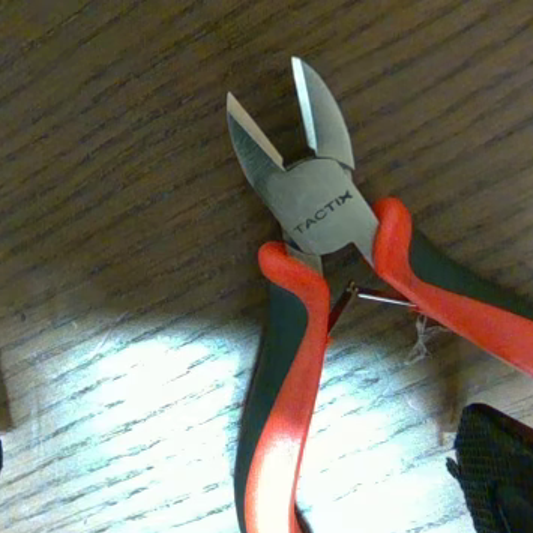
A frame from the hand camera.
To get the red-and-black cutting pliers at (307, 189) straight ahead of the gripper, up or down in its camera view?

up

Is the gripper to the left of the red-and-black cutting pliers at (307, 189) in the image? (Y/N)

Y.

